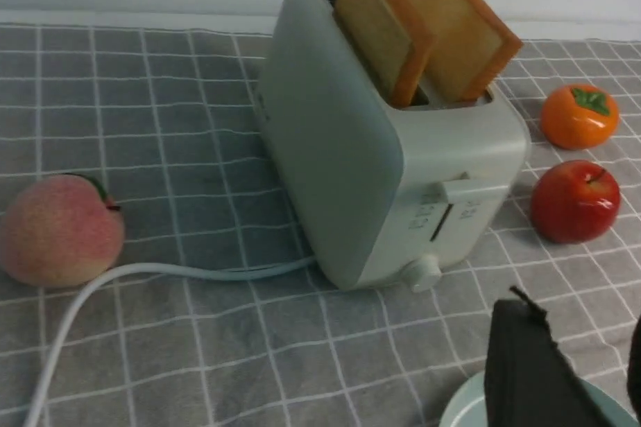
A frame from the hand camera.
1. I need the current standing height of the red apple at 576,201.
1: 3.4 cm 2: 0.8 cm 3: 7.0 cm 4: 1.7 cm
3: 7.0 cm
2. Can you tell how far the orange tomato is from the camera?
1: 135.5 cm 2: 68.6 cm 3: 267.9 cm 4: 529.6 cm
2: 68.6 cm
